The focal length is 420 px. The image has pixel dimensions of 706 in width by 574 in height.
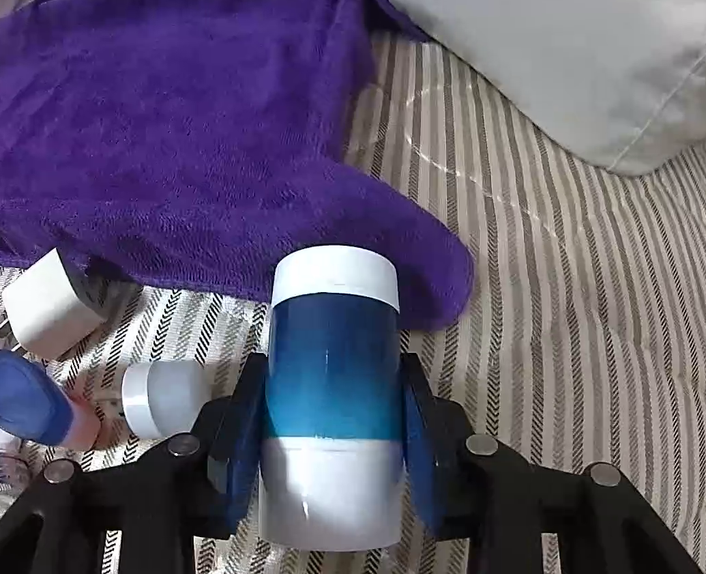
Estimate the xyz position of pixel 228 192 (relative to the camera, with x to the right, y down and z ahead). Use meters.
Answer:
(-0.048, -0.036, 0.155)

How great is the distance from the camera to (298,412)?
9.1 cm

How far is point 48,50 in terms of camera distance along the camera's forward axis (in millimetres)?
218

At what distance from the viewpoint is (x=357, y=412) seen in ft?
0.299

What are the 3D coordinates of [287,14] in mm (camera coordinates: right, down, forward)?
(-37, -161, 209)

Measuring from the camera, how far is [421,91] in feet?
0.649

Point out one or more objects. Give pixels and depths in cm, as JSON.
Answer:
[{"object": "blue-and-white tube", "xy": [334, 389], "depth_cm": 9.2}, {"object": "short white-capped bottle", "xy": [164, 399], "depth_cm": 10.3}, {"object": "purple towel", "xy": [133, 122], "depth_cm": 17.6}, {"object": "blue-capped pink bottle", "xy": [34, 403], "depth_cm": 8.8}, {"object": "white charger plug", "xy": [51, 306], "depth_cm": 10.9}]

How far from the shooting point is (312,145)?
128 mm

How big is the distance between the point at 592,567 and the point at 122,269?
0.153 meters

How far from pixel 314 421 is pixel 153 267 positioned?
76mm

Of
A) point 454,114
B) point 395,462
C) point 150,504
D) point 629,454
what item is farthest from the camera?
point 454,114

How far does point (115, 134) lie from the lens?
172 mm

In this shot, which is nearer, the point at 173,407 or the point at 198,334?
the point at 173,407

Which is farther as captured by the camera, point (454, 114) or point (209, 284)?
point (454, 114)

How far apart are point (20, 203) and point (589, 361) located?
0.210m

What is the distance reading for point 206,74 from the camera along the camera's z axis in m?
0.192

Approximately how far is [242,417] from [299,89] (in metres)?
0.158

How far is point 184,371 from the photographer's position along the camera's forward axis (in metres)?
0.112
